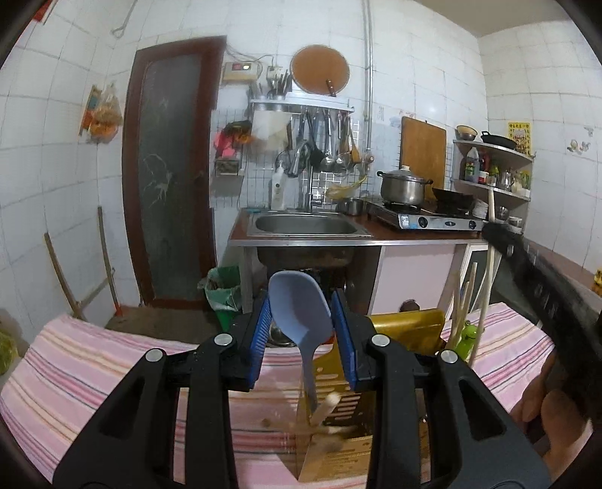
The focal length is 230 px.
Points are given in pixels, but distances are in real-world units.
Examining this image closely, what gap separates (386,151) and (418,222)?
0.626 metres

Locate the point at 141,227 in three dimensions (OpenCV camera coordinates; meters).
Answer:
(-1.063, -0.080, 1.285)

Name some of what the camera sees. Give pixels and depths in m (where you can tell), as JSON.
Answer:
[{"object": "steel sink", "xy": [304, 225], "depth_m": 1.063}, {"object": "pink striped cloth", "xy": [94, 361]}, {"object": "yellow slotted utensil holder", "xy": [406, 327], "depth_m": 0.166}, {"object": "blue plastic spoon", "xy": [301, 312], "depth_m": 0.115}, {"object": "brown door", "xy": [169, 169], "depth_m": 1.215}, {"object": "pot", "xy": [402, 186], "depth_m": 1.058}]

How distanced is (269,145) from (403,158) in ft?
2.943

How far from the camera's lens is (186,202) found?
1.298 m

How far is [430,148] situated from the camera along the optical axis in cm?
140.3

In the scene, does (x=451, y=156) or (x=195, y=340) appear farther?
(x=451, y=156)

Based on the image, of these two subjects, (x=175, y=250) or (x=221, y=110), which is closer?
(x=221, y=110)

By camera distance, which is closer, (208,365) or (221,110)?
(208,365)

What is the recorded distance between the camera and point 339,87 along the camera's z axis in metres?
1.196

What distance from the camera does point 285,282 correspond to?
12.2 centimetres

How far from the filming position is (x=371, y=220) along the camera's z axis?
1232mm

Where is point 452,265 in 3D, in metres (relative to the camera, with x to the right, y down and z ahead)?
(0.875, 0.150, 1.133)

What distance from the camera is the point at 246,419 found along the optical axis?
20.4cm

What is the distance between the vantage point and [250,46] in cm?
102.5

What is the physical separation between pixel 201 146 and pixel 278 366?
1287 millimetres

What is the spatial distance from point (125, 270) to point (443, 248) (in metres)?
2.068

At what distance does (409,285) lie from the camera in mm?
1091
